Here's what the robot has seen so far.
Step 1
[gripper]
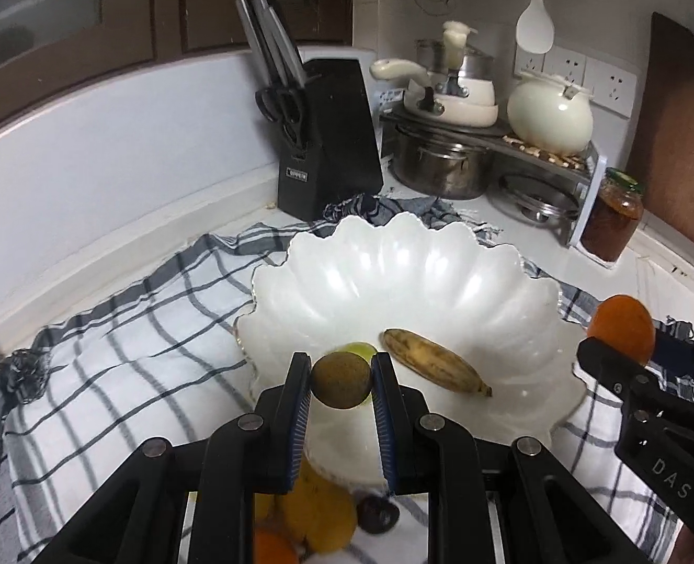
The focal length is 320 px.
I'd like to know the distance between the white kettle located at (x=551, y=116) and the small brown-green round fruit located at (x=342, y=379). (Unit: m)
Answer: 0.508 m
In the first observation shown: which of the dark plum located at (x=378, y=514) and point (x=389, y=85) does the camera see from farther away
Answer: Point (x=389, y=85)
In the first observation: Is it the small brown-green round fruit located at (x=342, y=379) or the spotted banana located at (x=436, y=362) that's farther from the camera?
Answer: The spotted banana
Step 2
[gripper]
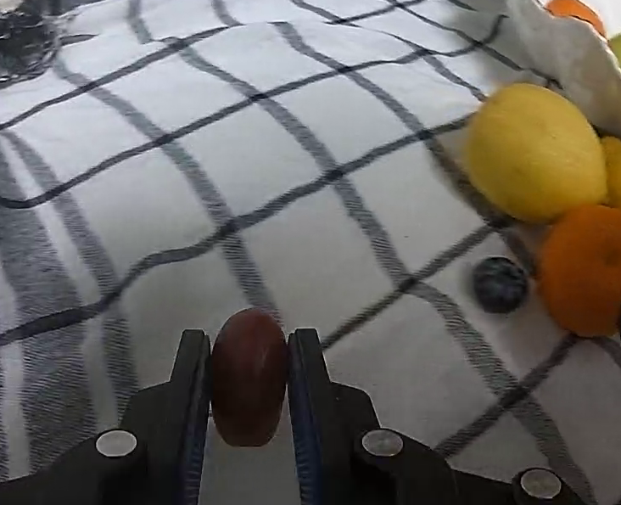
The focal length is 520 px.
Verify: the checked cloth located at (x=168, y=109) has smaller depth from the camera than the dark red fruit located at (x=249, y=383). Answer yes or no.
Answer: No
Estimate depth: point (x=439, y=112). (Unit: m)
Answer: 0.256 m
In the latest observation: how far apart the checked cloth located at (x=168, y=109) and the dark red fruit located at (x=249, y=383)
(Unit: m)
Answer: 0.167 m
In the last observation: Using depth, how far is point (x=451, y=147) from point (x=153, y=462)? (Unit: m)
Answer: 0.208 m
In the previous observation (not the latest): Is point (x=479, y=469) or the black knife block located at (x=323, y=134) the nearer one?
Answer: Point (x=479, y=469)
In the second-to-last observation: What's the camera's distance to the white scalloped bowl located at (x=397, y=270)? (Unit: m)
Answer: 0.344 m
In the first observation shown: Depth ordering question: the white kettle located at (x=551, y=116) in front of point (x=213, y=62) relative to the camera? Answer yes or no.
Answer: No
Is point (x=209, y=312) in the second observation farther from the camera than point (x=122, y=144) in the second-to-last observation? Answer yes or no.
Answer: No
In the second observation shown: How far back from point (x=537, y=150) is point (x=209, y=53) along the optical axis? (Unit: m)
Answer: 0.084 m
